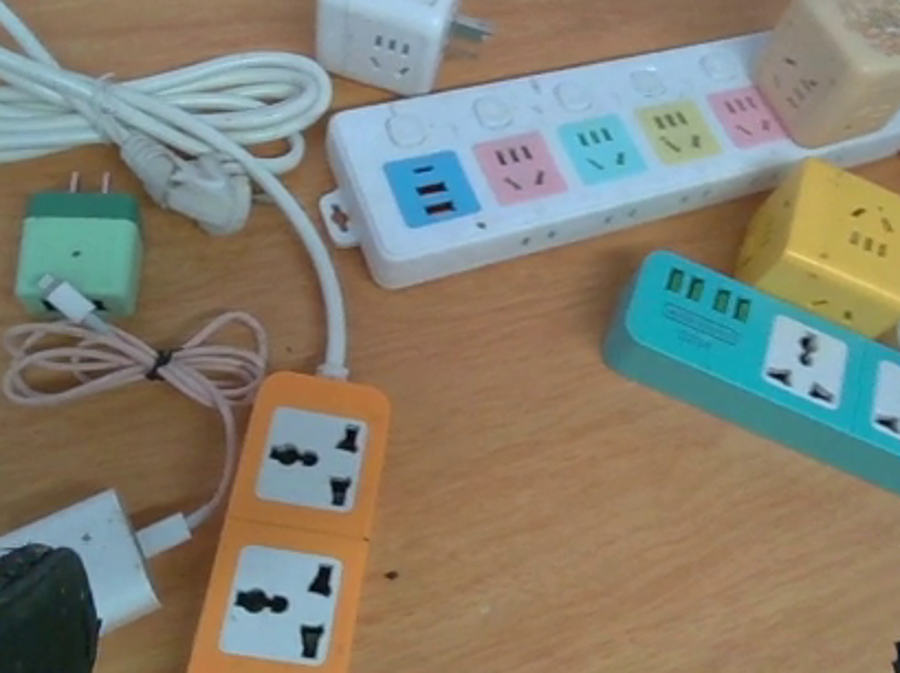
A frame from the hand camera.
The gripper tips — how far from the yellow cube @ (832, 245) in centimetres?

approximately 30.2 cm

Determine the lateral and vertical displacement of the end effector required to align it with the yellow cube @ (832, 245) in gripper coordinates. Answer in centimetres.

13.9 cm to the right, 6.5 cm down

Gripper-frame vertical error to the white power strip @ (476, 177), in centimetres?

4.6 cm down

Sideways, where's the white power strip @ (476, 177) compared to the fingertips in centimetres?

0.9 cm to the left

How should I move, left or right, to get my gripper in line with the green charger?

left

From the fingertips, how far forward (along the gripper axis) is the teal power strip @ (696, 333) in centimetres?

approximately 24.4 cm

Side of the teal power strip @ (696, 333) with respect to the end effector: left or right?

right

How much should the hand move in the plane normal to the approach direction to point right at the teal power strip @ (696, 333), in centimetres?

8.3 cm to the right, 9.9 cm down

